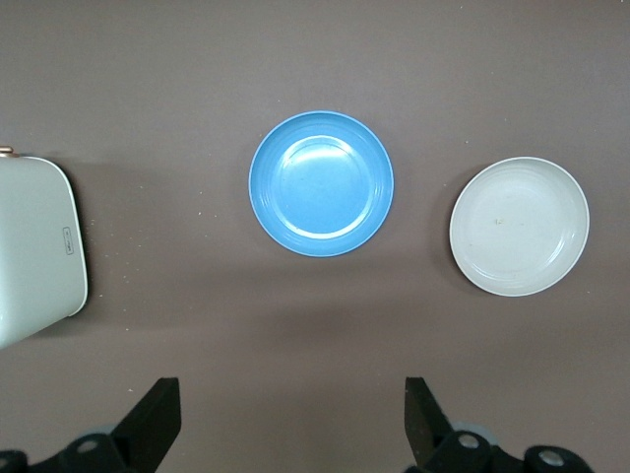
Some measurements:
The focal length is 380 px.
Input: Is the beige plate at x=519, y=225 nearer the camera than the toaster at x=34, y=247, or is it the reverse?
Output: Closer: the toaster
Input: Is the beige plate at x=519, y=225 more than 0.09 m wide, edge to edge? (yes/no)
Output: yes
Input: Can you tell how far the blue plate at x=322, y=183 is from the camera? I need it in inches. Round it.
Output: About 21 in.
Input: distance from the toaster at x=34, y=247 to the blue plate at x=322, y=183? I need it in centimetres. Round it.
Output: I'd say 37 cm.
